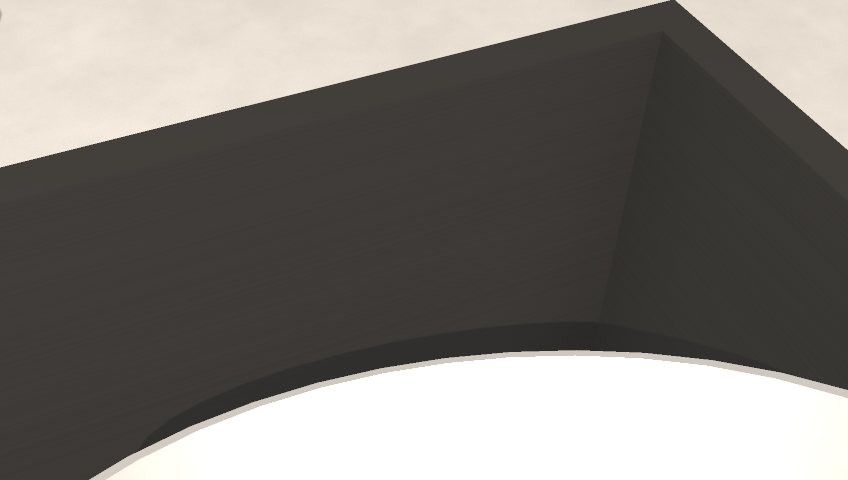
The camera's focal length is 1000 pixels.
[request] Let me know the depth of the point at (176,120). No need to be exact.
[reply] That's 19 inches.
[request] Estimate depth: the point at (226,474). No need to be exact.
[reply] Looks like 8 inches.
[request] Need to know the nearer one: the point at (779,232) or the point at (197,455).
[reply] The point at (197,455), it seems.
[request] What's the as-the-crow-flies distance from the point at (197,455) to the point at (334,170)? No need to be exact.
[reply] Somewhere around 3 inches.
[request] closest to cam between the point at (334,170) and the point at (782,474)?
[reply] That would be the point at (782,474).
